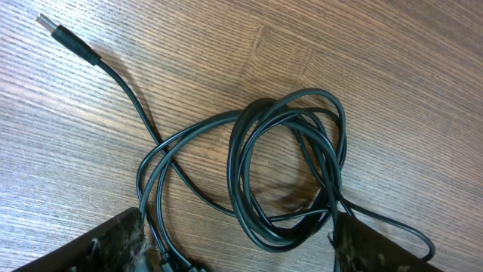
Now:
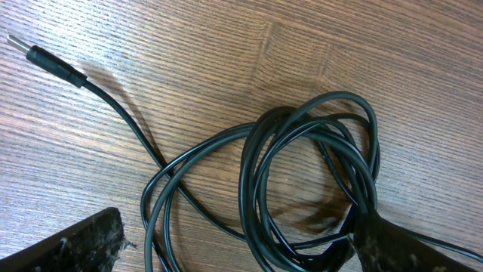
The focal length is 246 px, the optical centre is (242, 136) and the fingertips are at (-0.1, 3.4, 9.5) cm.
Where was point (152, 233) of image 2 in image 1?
[145, 204]
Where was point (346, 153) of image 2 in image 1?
[319, 142]
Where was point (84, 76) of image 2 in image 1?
[99, 56]
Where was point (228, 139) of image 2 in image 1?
[218, 122]
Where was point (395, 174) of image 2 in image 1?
[359, 165]
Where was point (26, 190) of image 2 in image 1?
[30, 156]
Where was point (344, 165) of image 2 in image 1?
[316, 153]
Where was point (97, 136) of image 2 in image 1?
[102, 112]
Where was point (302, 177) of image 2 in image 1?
[280, 162]
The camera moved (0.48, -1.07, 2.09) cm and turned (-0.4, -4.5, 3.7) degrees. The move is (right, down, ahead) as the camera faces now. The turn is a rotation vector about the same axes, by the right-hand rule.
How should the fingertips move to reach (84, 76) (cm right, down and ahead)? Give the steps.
Same point in image 1: (99, 56)
Lens distortion: small
With the camera's turn undone = (99, 56) rotated by (0.4, 4.5, -3.7) degrees = (119, 66)
Disparity in x = 119 - 84 = 35 px
Pixels from centre = 119 - 242 = -123 px
Depth = (focal length * move right - pixels from centre * move ahead) / disparity = (246 * 0.48 - (-123) * 2.09) / 35 = (118.08 - (-257.07)) / 35 = 375.15 / 35 = 10.7 cm
Right of the camera = (x - centre x) * depth / focal length = (84 - 242) * 10.7 / 246 = -6.9 cm
Down from the camera = (y - centre y) * depth / focal length = (76 - 136) * 10.7 / 246 = -2.6 cm
From the fingertips = (right, down, depth) - fingertips = (-6.9, -2.6, 10.7) - (-0.1, 3.4, 9.5) = (-6.8, -6.0, 1.2) cm
If I closed now, would that point be between the fingertips? no
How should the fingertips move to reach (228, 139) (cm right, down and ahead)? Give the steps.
Same point in image 1: (218, 122)
Lens distortion: small
With the camera's turn undone = (218, 122) rotated by (0.4, 4.5, -3.7) degrees = (236, 121)
Disparity in y = 121 - 139 = -18 px
Pixels from centre = 121 - 136 = -15 px
Depth = (focal length * move down - pixels from centre * move ahead) / disparity = (246 * (-1.07) - (-15) * 2.09) / (-18) = (-263.22 - (-31.35)) / (-18) = -231.87 / (-18) = 12.9 cm
Right of the camera = (x - centre x) * depth / focal length = (228 - 242) * 12.9 / 246 = -0.7 cm
Down from the camera = (y - centre y) * depth / focal length = (139 - 136) * 12.9 / 246 = 0.2 cm
From the fingertips = (right, down, depth) - fingertips = (-0.7, 0.2, 12.9) - (-0.1, 3.4, 9.5) = (-0.6, -3.2, 3.4) cm
If I closed now, would that point be between the fingertips? no
